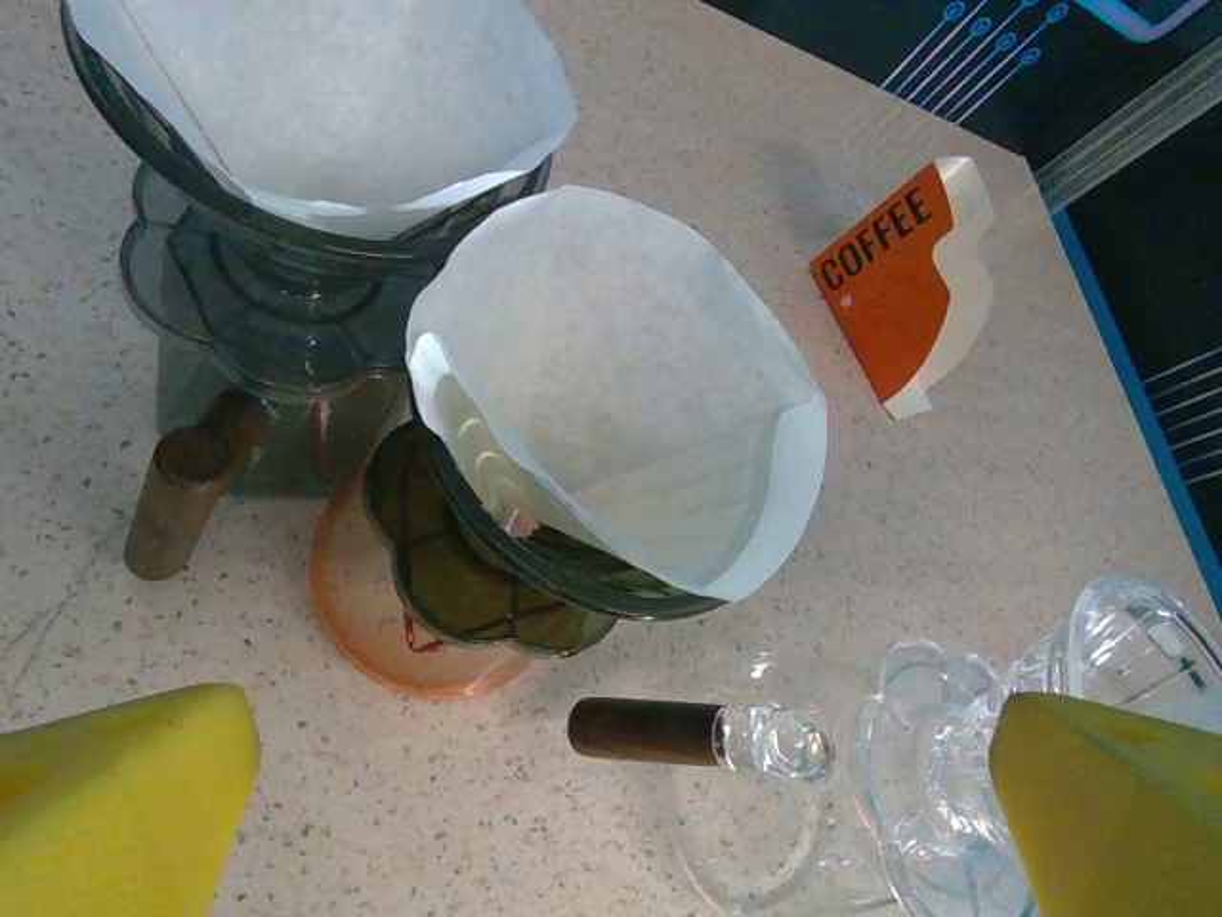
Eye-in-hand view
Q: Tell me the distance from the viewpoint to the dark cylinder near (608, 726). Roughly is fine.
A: 0.27 metres
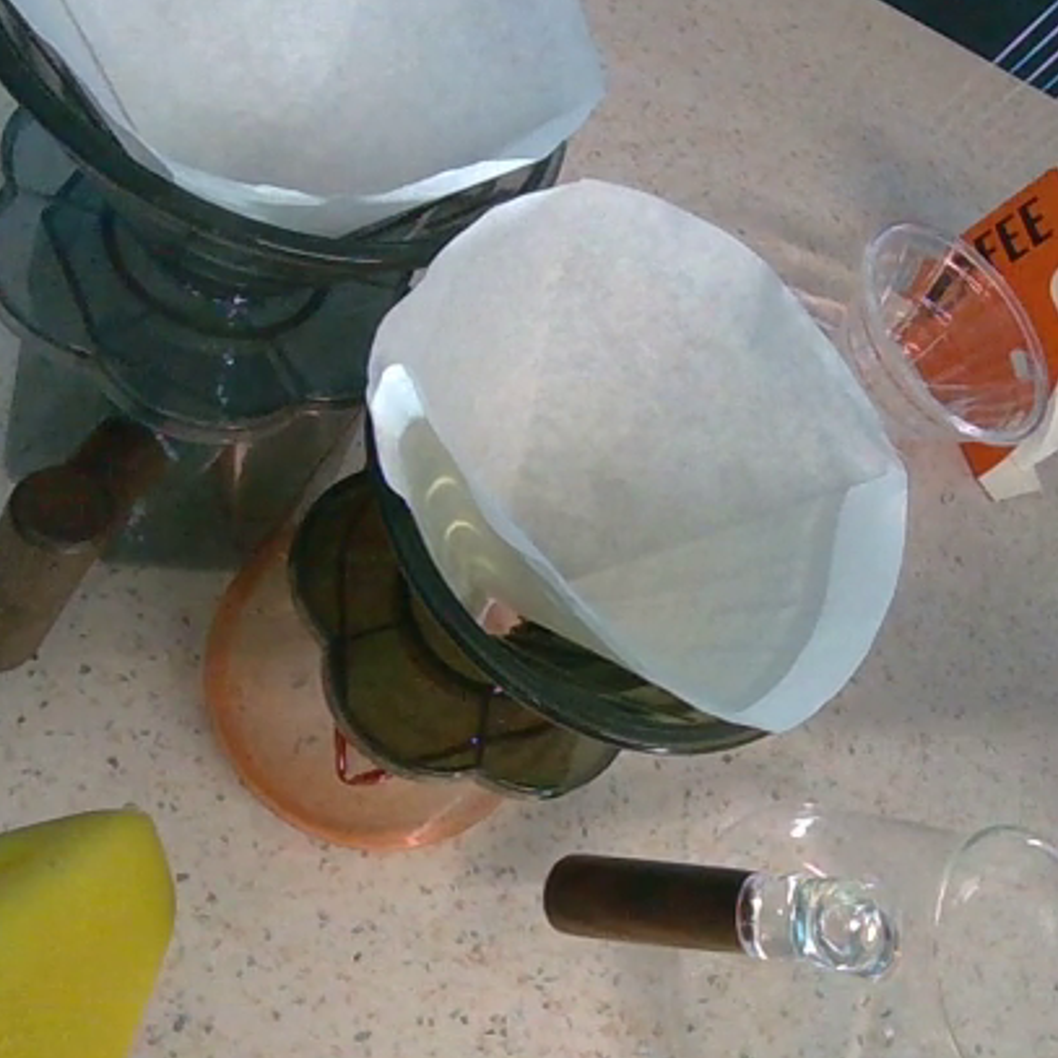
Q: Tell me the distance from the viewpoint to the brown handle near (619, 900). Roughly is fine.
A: 0.27 metres
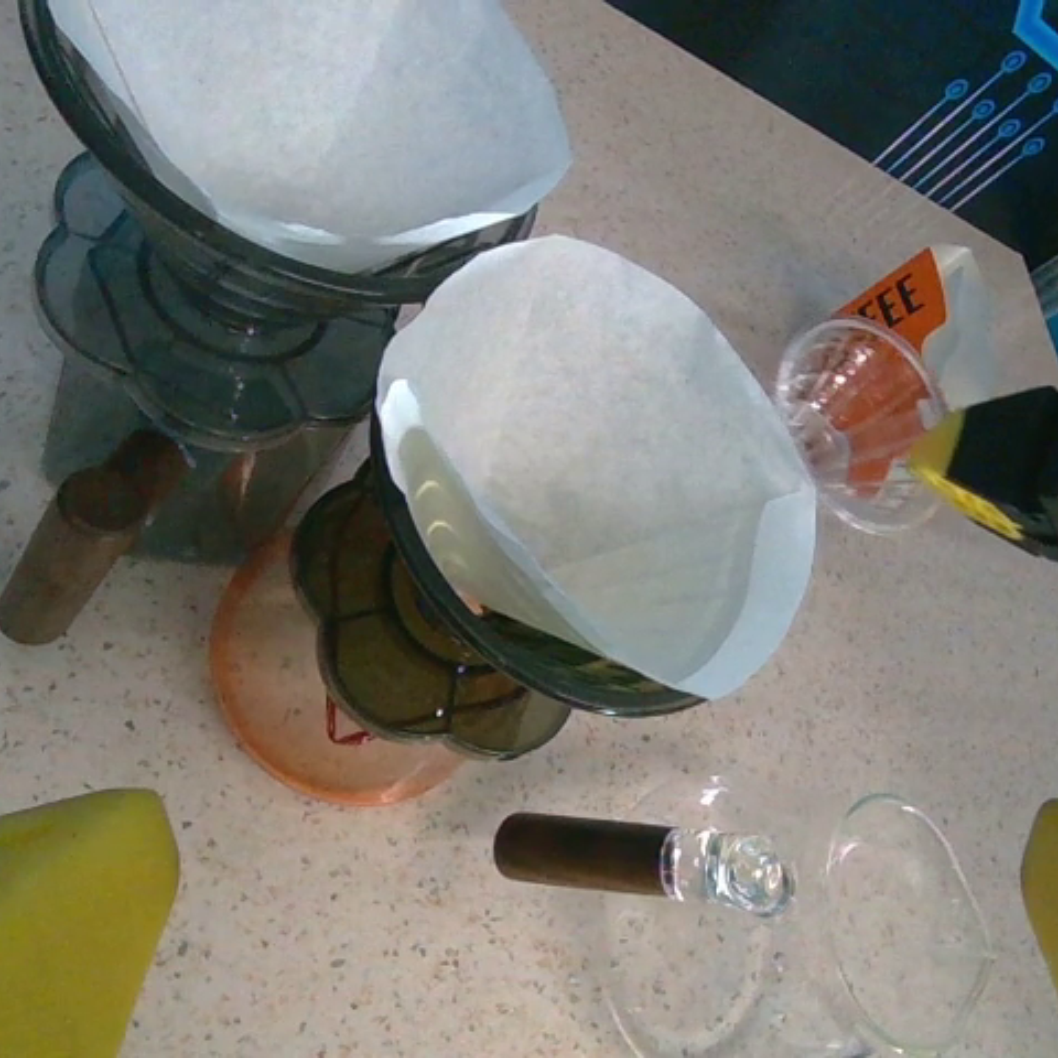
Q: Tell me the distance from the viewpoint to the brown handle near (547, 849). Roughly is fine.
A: 0.27 metres
